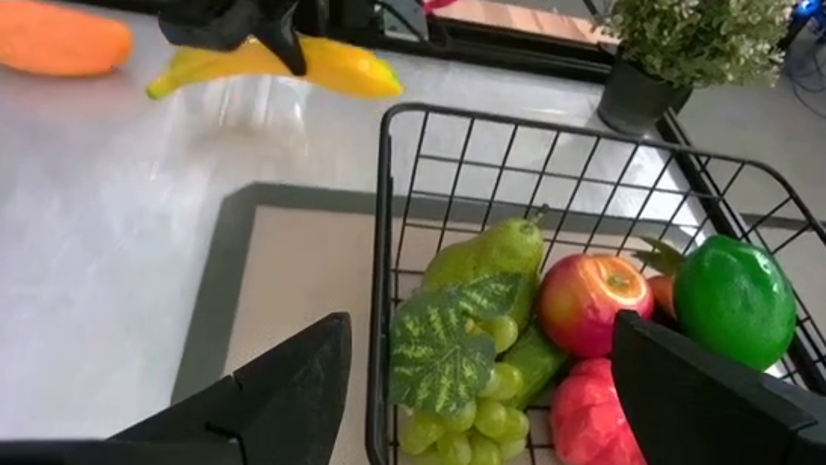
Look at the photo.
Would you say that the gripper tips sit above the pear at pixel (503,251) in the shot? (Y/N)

N

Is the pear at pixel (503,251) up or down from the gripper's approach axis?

down

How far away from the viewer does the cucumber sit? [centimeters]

29.9 cm

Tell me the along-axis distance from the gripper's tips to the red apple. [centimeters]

15.7 cm

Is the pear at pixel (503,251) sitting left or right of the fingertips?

right

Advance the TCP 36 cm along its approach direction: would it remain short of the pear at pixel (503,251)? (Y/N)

N

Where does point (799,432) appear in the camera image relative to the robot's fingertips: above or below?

below

